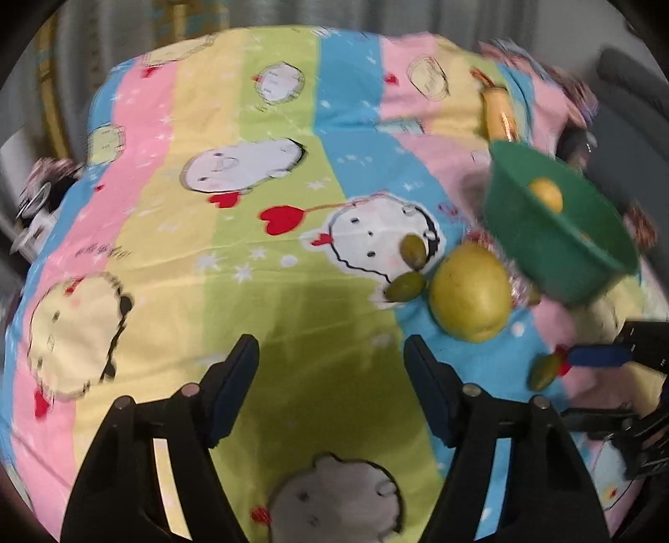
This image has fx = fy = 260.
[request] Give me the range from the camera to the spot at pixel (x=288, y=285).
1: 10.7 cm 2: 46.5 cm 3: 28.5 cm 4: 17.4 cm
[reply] 4
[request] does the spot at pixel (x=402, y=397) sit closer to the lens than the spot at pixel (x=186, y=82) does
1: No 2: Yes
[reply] 2
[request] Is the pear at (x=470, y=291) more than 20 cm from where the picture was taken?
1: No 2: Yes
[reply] 1
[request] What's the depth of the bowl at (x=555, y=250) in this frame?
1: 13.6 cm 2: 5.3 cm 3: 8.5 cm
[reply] 1
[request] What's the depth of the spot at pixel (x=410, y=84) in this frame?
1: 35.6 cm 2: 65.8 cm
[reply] 1
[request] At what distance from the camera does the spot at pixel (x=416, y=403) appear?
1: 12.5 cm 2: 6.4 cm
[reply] 1
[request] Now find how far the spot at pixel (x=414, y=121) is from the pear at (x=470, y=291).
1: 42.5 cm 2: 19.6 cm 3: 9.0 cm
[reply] 1
